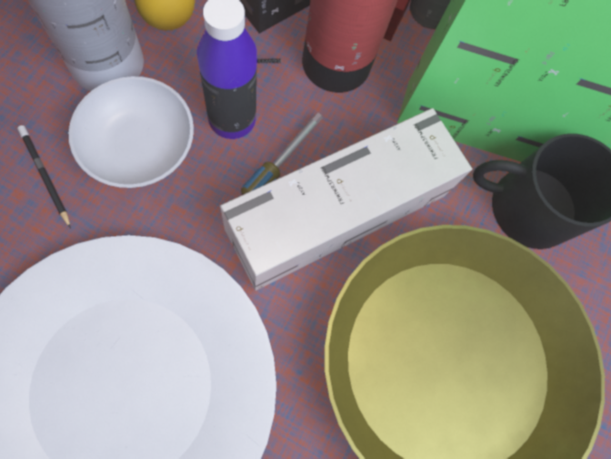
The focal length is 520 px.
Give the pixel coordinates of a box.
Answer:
[343,198]

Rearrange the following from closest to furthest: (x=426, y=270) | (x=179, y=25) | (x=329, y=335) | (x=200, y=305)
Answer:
(x=329, y=335)
(x=200, y=305)
(x=426, y=270)
(x=179, y=25)

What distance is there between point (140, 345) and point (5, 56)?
0.336 m

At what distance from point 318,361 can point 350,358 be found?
1.14 inches

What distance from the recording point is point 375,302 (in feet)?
1.598

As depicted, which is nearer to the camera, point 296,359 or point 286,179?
point 286,179

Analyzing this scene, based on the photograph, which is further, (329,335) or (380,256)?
(380,256)

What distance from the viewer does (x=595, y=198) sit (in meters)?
0.503

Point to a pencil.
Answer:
[44, 174]

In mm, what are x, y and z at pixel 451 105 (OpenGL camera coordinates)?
(137, 117, -491)

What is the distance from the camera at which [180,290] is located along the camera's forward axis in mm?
466

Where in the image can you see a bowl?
(131,132)

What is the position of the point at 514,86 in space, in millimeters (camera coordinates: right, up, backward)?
(176, 120, -443)

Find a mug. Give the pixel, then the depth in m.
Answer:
(565, 182), 0.537 m

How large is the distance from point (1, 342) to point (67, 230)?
0.113 m

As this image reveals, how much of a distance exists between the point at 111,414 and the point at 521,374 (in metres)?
0.369

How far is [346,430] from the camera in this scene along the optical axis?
414mm

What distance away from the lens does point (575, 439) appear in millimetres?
440

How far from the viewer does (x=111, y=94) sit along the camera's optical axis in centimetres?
50.5

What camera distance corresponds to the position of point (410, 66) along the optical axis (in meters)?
0.569

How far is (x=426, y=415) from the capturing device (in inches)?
18.23
